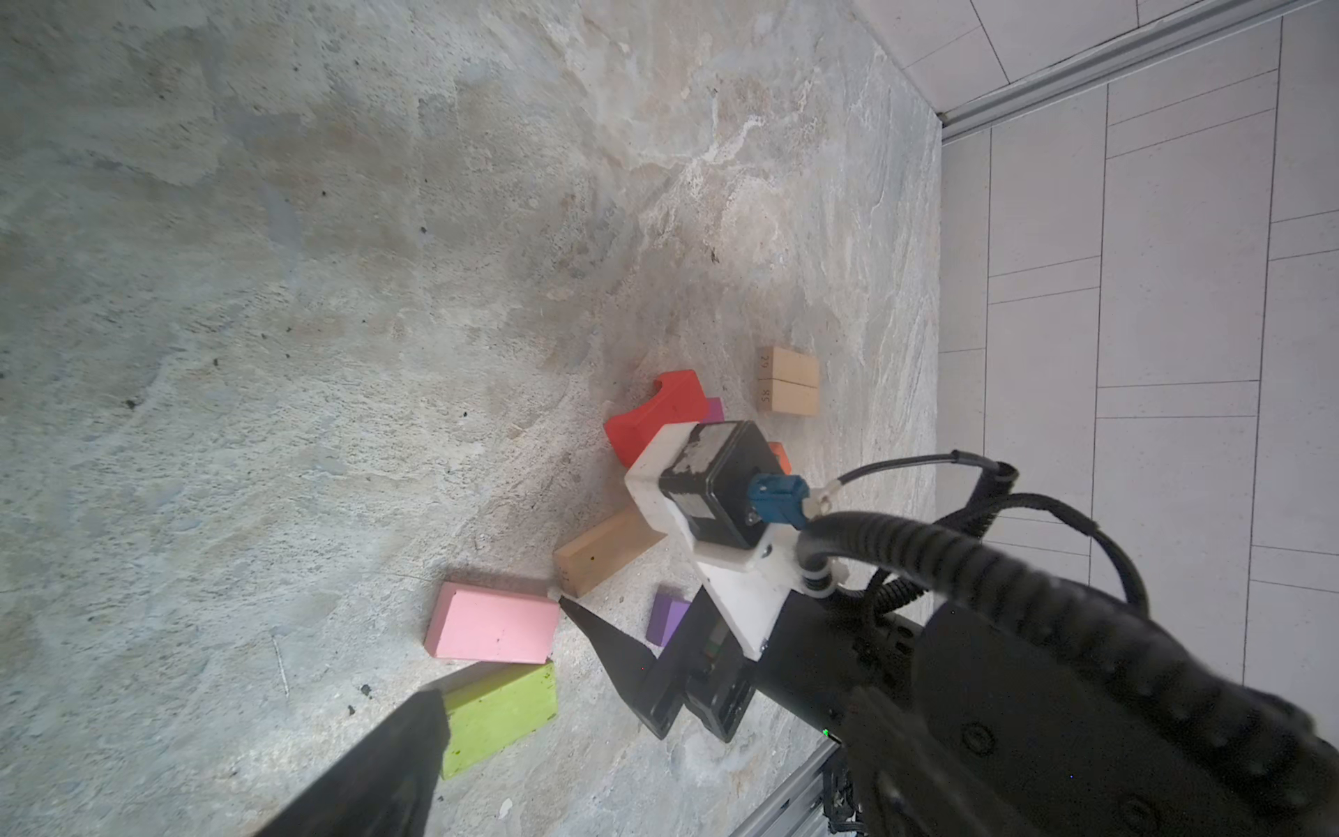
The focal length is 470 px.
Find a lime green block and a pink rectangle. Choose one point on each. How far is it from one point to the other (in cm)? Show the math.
Lime green block: at (499, 707), depth ≈ 22.9 cm
Pink rectangle: at (495, 626), depth ≈ 22.5 cm
Gap in the image plane ≈ 3.8 cm
Depth gap = 22.9 - 22.5 = 0.4 cm
Total distance = √(gap in the image plane² + depth gap²) = √(3.8² + 0.4²) = 3.8 cm
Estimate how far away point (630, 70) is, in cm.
28.9
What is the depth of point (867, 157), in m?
0.514
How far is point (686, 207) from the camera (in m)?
0.326
